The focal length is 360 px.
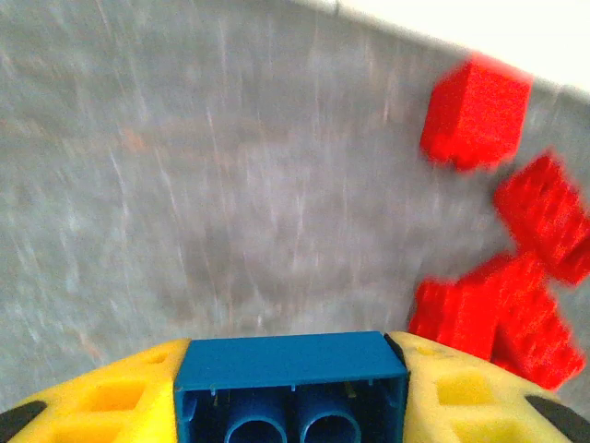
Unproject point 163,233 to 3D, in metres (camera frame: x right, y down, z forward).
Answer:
(-0.056, 0.005, 0.159)

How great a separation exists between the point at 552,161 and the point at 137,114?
200 millimetres

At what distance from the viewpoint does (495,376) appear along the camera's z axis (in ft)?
0.231

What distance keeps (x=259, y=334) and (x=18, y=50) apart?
0.524 feet

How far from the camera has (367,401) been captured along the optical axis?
86 mm

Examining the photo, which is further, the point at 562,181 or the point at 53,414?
the point at 562,181

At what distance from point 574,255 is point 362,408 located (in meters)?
0.158

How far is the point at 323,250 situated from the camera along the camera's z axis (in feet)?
0.569

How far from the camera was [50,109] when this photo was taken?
0.501 feet

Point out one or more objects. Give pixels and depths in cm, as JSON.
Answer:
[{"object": "grey desk", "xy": [184, 185], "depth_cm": 16.2}, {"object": "containers", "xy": [516, 28], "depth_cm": 15.8}, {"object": "blue lego", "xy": [290, 369], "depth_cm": 8.0}]

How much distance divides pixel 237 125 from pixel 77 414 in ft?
0.437

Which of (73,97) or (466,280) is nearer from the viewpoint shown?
(73,97)

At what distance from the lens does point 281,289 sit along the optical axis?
0.168 m

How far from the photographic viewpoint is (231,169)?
0.547ft

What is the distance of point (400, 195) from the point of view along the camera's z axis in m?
0.183

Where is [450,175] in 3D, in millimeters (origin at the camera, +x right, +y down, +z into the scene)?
(84, -24, 190)

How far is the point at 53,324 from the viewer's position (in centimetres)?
14.8
